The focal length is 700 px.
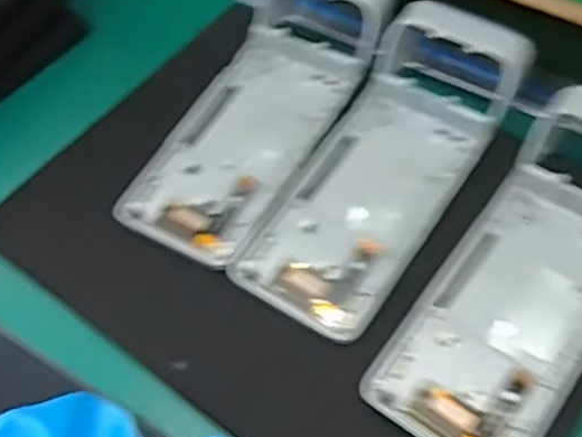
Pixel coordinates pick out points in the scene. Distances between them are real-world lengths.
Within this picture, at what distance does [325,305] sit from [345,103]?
143 mm

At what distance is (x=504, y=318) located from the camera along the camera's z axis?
36.9 centimetres

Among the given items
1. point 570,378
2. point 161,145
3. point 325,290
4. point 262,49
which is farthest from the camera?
point 262,49

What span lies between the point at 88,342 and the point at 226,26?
0.808ft

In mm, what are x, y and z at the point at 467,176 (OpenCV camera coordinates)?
(106, -25, 418)

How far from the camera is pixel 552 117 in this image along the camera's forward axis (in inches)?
15.54

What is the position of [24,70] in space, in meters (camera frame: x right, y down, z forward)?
(-0.187, -0.104, 0.491)

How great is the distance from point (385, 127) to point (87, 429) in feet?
0.848

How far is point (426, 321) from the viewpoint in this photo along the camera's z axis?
368mm

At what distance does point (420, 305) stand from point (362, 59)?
17.2 cm

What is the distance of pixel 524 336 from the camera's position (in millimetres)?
363

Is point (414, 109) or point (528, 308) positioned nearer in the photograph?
point (528, 308)

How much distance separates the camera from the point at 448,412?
0.341 meters

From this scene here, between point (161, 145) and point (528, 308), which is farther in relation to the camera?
point (161, 145)

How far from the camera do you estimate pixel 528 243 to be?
0.391 metres

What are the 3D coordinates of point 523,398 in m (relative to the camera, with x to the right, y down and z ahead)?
(0.115, 0.088, 0.342)

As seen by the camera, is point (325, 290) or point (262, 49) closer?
point (325, 290)

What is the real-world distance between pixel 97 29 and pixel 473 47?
284mm

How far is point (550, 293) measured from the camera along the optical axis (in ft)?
1.229

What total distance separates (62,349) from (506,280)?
1.008 feet

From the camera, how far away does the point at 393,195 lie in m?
0.413

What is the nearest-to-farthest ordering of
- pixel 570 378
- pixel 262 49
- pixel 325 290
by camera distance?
1. pixel 570 378
2. pixel 325 290
3. pixel 262 49

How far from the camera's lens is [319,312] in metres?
0.377
